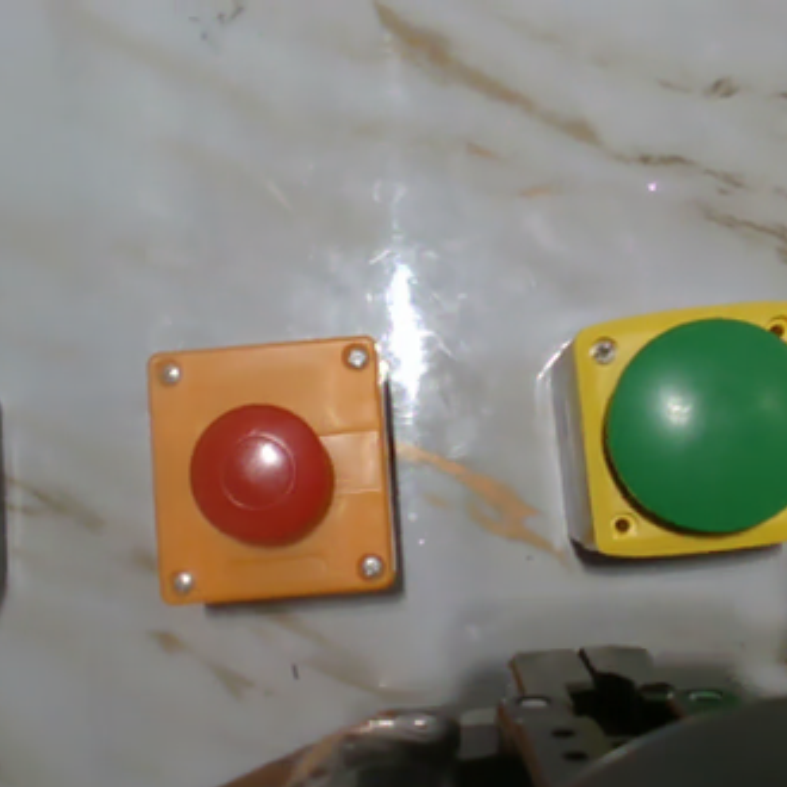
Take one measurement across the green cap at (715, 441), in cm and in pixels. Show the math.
True size ≈ 6.0 cm
Edges: (715, 320), (715, 533)
Size in pixels = 533 - 320 = 213 px
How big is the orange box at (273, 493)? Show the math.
True size ≈ 7.7 cm
Edges: (262, 346), (281, 596)
Size in pixels = √((281 - 262)² + (596 - 346)²) = 251 px
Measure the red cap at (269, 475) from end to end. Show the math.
True size ≈ 4.0 cm
Edges: (191, 475), (332, 475)
Size in pixels = 332 - 191 = 141 px
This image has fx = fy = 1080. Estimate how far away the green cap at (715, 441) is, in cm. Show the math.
Distance from the camera = focal length × true size / size in pixels = 1080 × 6.0 / 213 = 30.4 cm
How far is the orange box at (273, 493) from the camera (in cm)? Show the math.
Distance from the camera = focal length × true size / size in pixels = 1080 × 7.7 / 251 = 33.1 cm
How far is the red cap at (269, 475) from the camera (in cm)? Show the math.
Distance from the camera = focal length × true size / size in pixels = 1080 × 4.0 / 141 = 30.6 cm
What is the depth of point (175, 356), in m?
0.335
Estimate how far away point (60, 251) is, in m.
0.401
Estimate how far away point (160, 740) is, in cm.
39.0
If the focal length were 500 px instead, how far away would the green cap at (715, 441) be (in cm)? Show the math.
Distance from the camera = focal length × true size / size in pixels = 500 × 6.0 / 213 = 14.1 cm
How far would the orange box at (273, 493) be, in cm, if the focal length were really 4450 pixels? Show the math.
Distance from the camera = focal length × true size / size in pixels = 4450 × 7.7 / 251 = 136.5 cm
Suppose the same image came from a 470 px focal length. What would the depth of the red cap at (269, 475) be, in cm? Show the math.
Distance from the camera = focal length × true size / size in pixels = 470 × 4.0 / 141 = 13.3 cm
